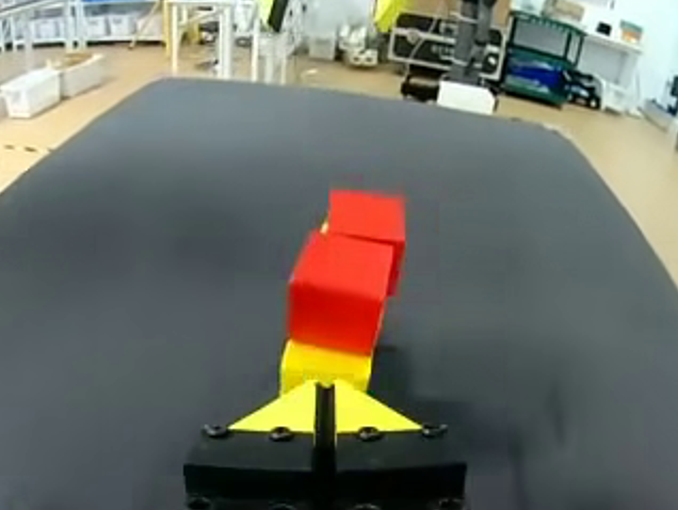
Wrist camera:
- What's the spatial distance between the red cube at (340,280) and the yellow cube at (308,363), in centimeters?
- 4 centimeters
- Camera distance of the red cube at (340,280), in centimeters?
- 14 centimeters
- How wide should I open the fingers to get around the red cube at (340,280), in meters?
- 0.03 meters
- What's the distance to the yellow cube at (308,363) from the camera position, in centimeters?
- 15 centimeters
